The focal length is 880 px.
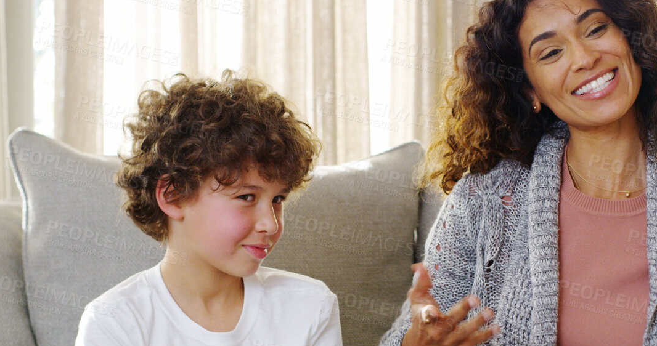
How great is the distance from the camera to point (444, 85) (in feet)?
4.98

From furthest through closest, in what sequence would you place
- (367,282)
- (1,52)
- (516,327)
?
(1,52), (367,282), (516,327)

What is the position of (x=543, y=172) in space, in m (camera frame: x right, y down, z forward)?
(0.32, 0.00, 1.27)

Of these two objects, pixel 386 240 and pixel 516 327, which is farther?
pixel 386 240

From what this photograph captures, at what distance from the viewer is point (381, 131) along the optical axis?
9.37 ft

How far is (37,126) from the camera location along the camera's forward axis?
105 inches

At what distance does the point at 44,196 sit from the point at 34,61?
121 cm

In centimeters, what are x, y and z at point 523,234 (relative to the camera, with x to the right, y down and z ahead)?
(28, 9, 124)

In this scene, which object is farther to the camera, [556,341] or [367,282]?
[367,282]

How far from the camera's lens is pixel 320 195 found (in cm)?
159

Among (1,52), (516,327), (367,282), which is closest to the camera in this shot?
(516,327)

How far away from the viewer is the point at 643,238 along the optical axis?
1202 millimetres

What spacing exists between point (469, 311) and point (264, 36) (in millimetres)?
1712

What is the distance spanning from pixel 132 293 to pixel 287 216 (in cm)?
40

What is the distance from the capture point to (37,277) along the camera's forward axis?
1.52 metres

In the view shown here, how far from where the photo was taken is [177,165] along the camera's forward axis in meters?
1.18

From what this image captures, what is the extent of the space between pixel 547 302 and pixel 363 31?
1727mm

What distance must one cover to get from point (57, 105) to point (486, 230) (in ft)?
5.28

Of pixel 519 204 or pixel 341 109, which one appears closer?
pixel 519 204

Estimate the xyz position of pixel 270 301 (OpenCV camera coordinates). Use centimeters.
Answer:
(-8, 18, 125)

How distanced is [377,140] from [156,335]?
5.75 feet

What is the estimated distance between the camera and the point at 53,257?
4.98 feet

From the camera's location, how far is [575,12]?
1285mm
